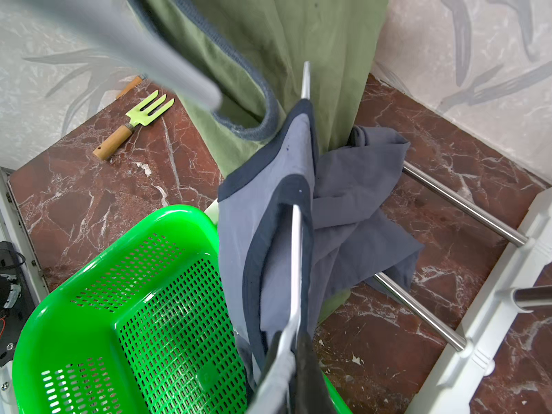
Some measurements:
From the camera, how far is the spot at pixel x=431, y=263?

33.2 cm.

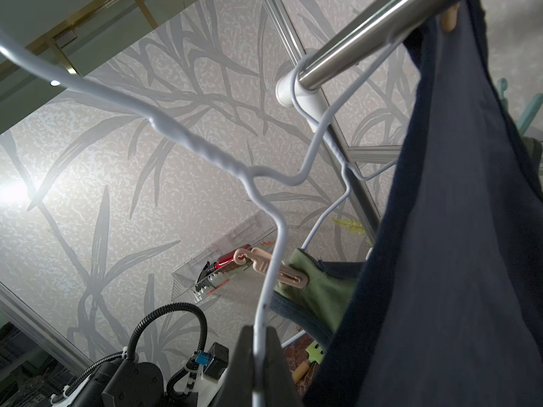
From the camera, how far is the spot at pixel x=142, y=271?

67.3 cm.

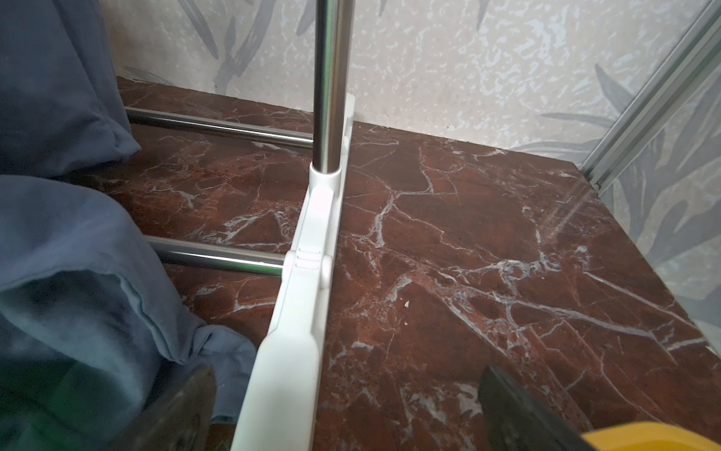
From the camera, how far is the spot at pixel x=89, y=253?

11.0 cm.

